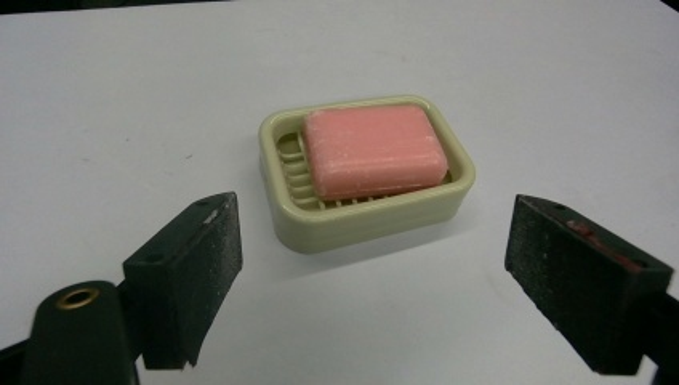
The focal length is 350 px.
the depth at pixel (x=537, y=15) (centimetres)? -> Close to 39.9 centimetres.
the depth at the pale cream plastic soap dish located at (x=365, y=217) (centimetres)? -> Close to 18.9 centimetres.
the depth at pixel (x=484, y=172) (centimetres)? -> Close to 25.2 centimetres.
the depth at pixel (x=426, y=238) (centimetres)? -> Close to 21.6 centimetres.
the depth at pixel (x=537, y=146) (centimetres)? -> Close to 27.4 centimetres.
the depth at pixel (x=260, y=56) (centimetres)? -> Close to 29.5 centimetres.
